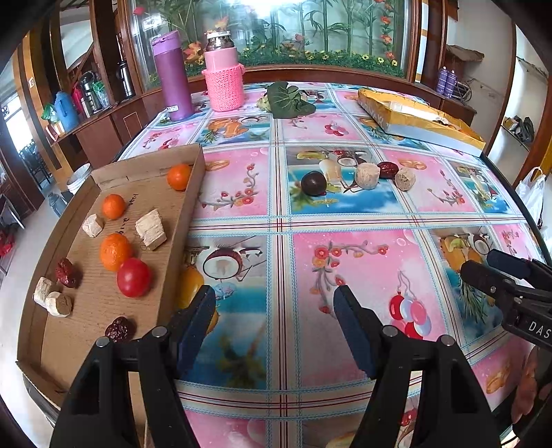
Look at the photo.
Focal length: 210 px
(1) For the spot at column 194, row 393 and the spot at column 316, row 234, which is farther from the camera?
1. the spot at column 194, row 393 2. the spot at column 316, row 234
Solution: 2.
(2) For the spot at column 185, row 125 and the spot at column 333, row 156, which is farther from the camera?
1. the spot at column 185, row 125 2. the spot at column 333, row 156
Solution: 1.
(3) For the spot at column 194, row 126 and the spot at column 422, row 282, which is farther from the camera?
1. the spot at column 194, row 126 2. the spot at column 422, row 282
Solution: 1.
(4) How far does the spot at column 416, row 293 lie from the point of view of this shot?
1. 8.1 cm 2. 14.1 cm
Solution: 2.
(5) Distance of the spot at column 422, row 282 relative to the spot at column 333, row 156?
1. 29.0 cm 2. 68.8 cm 3. 44.7 cm 4. 18.9 cm
Solution: 4.
